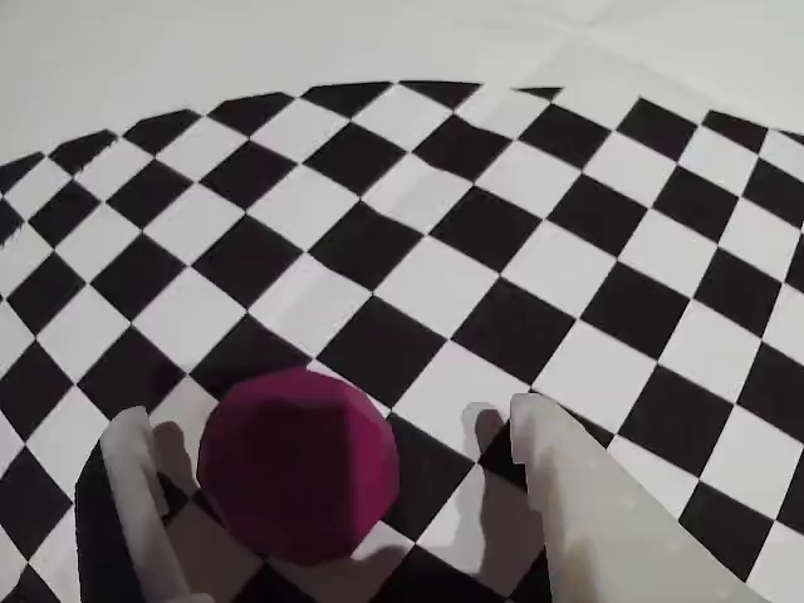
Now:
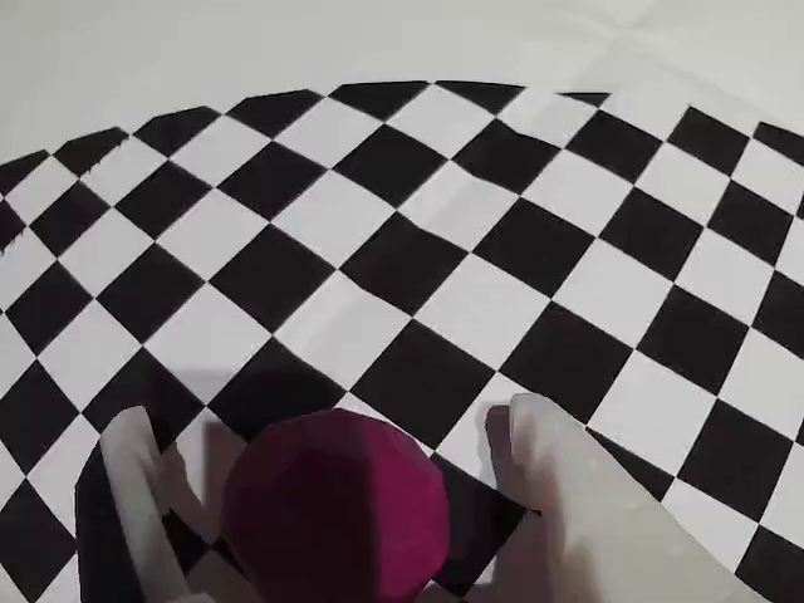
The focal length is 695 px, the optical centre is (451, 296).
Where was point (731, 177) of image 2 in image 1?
[678, 162]
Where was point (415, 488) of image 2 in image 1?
[364, 432]
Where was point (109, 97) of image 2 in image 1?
[100, 102]
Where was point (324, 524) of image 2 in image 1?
[284, 462]
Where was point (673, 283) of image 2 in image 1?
[617, 259]
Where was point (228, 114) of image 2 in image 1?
[208, 116]
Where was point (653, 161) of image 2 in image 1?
[602, 149]
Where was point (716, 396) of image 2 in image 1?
[657, 361]
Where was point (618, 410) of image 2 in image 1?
[562, 374]
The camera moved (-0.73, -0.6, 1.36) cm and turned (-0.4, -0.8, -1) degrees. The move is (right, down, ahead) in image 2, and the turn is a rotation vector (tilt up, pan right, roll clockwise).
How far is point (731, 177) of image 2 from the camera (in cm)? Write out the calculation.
In image 1: (678, 162)
Lens distortion: too large to triangulate
Depth by eye ≈ 16.2 cm
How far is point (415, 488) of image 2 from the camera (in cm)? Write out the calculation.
In image 1: (364, 432)
Lens distortion: small
With the camera's turn undone = (364, 432) rotated by (0.4, 0.8, 1) degrees = (372, 425)
Shift in y = 425 − 488 = -63 px
Pixels from centre = 425 − 296 = 129 px
Depth = (focal length × move down − pixels from centre × move ahead) / shift = (695 × (-0.6) − 129 × 1.36) / (-63) = (-417 − 175.44) / (-63) = -592.44 / (-63) = 9.4 cm
